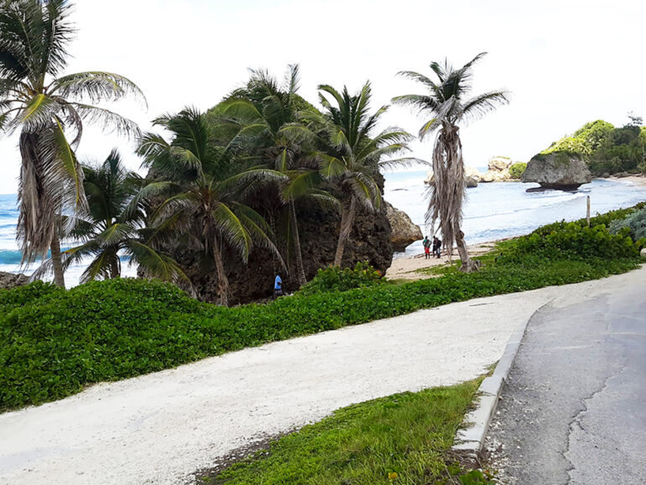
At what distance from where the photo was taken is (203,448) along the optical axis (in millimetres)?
5591

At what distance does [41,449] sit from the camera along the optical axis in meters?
6.23

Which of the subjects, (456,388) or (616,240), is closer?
(456,388)

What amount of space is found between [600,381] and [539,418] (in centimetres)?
142

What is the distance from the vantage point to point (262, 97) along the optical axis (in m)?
20.8

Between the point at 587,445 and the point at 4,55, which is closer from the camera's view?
the point at 587,445

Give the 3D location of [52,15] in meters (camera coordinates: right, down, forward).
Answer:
(-6.68, -5.60, 12.95)

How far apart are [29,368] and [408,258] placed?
29128 millimetres

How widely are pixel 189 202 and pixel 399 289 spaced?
705 centimetres

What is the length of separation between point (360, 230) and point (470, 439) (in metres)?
19.3

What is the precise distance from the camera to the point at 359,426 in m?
4.80

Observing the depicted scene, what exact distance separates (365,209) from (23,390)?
1708 cm

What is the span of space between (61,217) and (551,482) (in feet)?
47.2

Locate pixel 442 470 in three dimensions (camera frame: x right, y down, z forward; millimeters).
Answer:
(830, 1591, 3776)

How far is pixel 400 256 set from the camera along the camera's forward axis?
40766 mm

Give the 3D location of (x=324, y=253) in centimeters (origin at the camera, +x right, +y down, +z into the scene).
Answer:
(4, 44, 2257)

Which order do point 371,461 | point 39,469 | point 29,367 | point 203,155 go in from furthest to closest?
point 203,155, point 29,367, point 39,469, point 371,461

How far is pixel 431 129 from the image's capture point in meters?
16.9

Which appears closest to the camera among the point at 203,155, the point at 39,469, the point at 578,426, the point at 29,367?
the point at 578,426

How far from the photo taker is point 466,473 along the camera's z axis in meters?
3.73

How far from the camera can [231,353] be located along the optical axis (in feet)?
32.6

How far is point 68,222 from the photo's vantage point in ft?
51.6

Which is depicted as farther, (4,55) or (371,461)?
(4,55)
